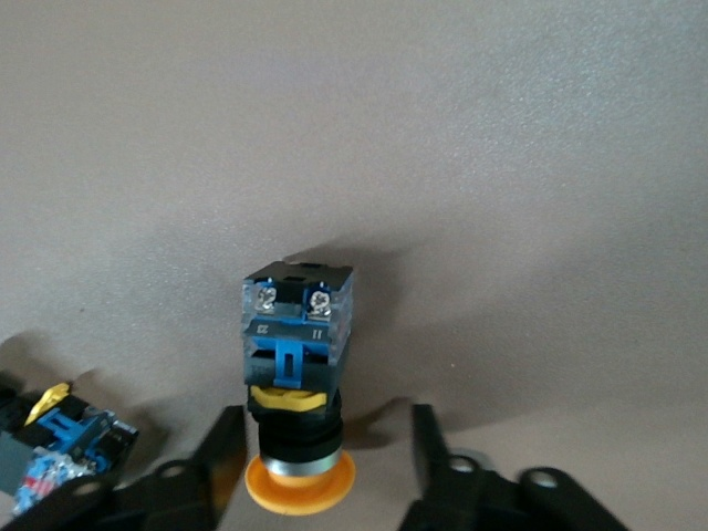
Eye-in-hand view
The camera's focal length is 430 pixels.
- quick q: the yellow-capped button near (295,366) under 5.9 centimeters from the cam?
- No.
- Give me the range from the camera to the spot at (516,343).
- Roughly 15.4 centimeters.
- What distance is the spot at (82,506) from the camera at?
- Roughly 9.7 centimeters.
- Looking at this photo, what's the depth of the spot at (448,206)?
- Roughly 14.8 centimeters.
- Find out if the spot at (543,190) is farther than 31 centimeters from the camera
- No.
